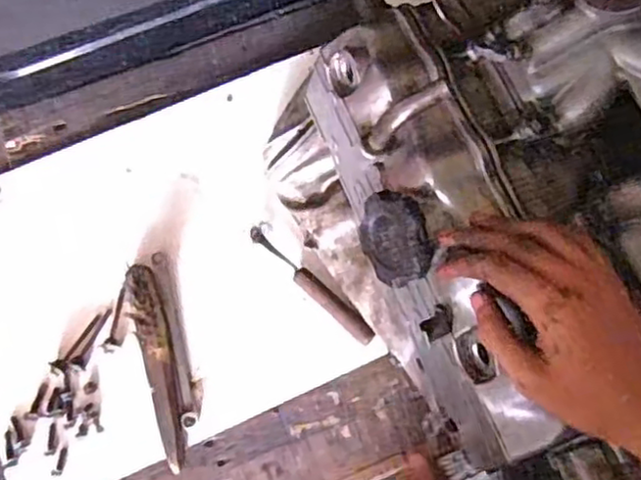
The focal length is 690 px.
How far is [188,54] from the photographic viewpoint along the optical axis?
82.8cm

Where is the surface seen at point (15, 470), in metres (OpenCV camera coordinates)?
(-0.293, 0.220, 0.726)

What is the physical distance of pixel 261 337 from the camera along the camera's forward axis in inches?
29.00

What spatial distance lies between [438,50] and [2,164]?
0.571 metres

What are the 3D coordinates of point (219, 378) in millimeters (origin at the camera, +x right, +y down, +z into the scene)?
(-100, 137, 730)

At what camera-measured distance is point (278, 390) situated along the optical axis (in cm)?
72.4

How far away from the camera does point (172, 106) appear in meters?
0.826

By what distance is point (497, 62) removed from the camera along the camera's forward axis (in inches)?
18.39

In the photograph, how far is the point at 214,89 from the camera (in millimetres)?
818

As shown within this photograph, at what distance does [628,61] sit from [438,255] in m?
0.177

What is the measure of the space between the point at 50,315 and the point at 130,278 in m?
0.091

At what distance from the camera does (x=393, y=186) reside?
468 millimetres

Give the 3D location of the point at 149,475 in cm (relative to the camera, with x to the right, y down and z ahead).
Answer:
(-16.3, 22.6, 71.7)

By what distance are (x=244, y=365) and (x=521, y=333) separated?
38.8 centimetres

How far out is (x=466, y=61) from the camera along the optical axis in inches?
18.68

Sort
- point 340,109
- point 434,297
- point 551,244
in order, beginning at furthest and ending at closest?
point 340,109 → point 434,297 → point 551,244

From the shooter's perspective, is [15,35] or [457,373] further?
[15,35]

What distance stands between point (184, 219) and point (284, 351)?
7.14 inches

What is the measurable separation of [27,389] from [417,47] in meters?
0.529

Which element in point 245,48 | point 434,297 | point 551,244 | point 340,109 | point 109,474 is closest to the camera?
point 551,244

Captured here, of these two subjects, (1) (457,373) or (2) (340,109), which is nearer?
(1) (457,373)

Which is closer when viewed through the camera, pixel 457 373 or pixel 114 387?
pixel 457 373

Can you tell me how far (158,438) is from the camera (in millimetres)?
712
